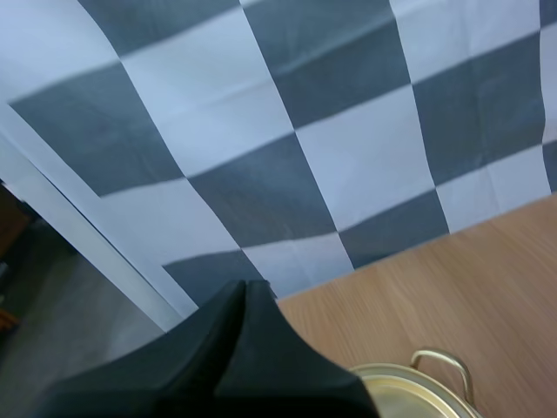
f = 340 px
Of the spot at column 231, row 210 and the spot at column 209, row 293, the one with the larger depth is the spot at column 209, row 293.
In camera coordinates, the spot at column 285, row 137 has a depth of 44 centimetres.
Of the spot at column 72, row 351 and the spot at column 213, row 97, the shallower in depth is the spot at column 213, row 97.
Seen from the camera, the spot at column 213, row 124 lies at a depth of 43 centimetres.
The distance between the lens and the spot at column 332, row 318 is 48 centimetres.
The distance of the spot at column 213, row 124 from the spot at column 332, row 318 is about 31 centimetres.
